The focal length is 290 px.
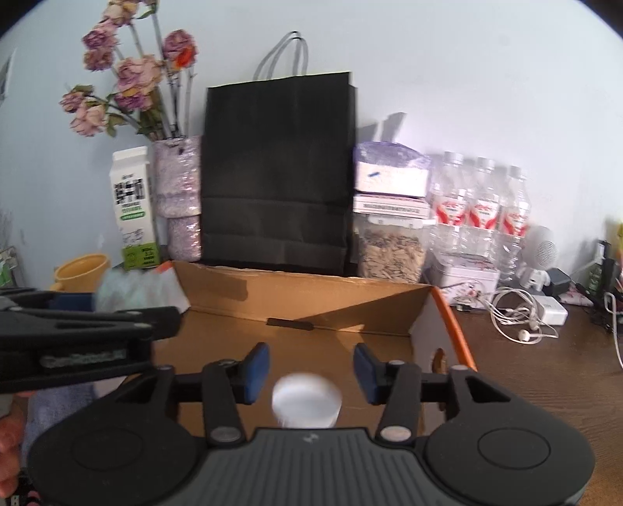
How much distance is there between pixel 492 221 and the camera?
0.41 meters

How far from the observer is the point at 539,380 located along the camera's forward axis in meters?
0.24

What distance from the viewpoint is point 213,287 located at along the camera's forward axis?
0.35m

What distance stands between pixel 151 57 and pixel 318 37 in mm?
294

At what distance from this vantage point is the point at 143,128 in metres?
0.42

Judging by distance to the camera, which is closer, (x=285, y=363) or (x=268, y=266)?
(x=285, y=363)

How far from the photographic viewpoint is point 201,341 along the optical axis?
1.022 ft

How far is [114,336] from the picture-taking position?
0.09 metres

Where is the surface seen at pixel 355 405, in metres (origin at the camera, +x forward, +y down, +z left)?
(0.239, 0.111, -0.038)

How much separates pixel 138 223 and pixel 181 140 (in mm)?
171

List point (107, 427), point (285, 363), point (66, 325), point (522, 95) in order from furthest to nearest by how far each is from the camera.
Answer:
1. point (522, 95)
2. point (285, 363)
3. point (66, 325)
4. point (107, 427)

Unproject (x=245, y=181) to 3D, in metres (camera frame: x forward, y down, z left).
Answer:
(0.439, -0.160, 0.107)

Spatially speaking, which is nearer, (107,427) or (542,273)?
(107,427)

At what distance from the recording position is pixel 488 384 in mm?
72

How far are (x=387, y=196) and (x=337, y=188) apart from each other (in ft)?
0.24

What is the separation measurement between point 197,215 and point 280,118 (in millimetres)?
234

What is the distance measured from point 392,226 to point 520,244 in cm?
26.4

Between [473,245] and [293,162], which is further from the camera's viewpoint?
[473,245]

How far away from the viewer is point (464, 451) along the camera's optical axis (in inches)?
1.80

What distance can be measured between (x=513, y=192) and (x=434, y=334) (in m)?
0.34

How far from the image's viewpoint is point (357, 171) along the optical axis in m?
0.36

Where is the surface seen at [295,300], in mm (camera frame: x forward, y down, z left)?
(336, 23, 20)

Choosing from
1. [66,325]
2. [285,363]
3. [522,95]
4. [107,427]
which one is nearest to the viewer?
[107,427]
